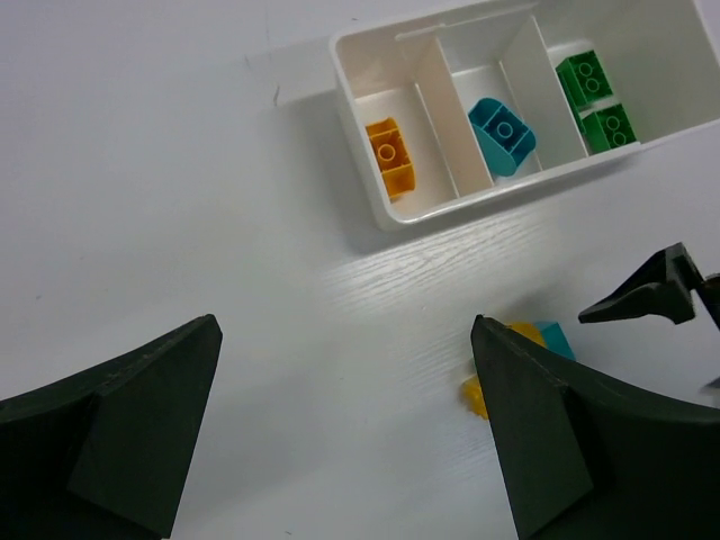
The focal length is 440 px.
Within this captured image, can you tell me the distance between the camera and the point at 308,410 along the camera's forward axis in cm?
35.4

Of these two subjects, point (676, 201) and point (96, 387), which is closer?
point (96, 387)

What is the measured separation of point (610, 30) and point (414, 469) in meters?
0.437

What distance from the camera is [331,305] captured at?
366 mm

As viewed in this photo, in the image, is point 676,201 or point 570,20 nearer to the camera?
point 570,20

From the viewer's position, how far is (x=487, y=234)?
39.4 cm

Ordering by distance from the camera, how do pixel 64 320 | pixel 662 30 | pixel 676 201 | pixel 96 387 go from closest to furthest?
pixel 96 387 → pixel 64 320 → pixel 662 30 → pixel 676 201

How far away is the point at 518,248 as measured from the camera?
39.7cm

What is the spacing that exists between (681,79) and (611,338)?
0.755ft

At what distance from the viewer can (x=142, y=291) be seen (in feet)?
1.135

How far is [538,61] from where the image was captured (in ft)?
1.184

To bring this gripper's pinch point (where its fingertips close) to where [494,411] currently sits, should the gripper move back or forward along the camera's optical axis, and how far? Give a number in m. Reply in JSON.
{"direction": "back", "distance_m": 0.024}

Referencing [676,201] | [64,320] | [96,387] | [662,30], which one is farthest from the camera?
[676,201]

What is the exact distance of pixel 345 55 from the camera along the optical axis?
1.049 feet

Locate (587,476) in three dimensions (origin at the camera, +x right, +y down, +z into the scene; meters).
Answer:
(0.038, 0.035, 0.074)

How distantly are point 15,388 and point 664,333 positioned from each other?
54.9 cm

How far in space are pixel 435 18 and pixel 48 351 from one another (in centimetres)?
38.0

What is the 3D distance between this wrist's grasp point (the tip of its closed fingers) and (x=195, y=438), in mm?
57

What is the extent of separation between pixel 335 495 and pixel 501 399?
27.9 cm

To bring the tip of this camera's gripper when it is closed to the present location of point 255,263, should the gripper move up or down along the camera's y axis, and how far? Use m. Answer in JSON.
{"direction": "up", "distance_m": 0.024}

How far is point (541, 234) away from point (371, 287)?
0.166 m

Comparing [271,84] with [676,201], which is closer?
[271,84]

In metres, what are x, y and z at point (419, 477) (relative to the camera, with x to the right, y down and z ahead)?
(0.045, 0.170, 0.361)

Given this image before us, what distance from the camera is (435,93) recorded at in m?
0.366

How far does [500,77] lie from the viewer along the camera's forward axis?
410 mm

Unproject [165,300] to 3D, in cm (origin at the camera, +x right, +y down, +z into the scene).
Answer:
(-15.7, 2.4, 34.8)

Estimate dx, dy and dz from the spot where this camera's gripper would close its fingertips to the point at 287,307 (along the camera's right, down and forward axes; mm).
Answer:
(-56, 12, 212)
